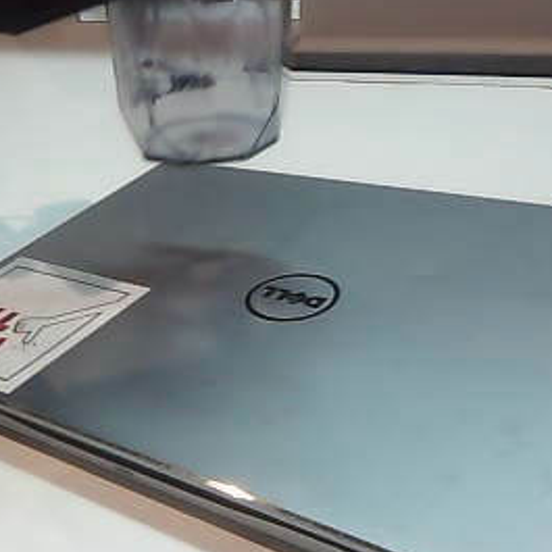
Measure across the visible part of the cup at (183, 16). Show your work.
Actual span ≈ 7.1 cm
Edge pixels: (111, 23), (289, 7)
Span in pixels = √((289 − 111)² + (23 − 7)²) = 179 px
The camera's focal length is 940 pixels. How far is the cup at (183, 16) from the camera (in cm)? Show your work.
Depth = focal length × actual span ÷ span in pixels = 940 × 7.1 ÷ 179 = 37.3 cm
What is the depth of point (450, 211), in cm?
44.1
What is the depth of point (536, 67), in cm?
65.2
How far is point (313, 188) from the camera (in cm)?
49.2
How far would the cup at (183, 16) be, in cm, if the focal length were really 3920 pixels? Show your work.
Depth = focal length × actual span ÷ span in pixels = 3920 × 7.1 ÷ 179 = 155.5 cm
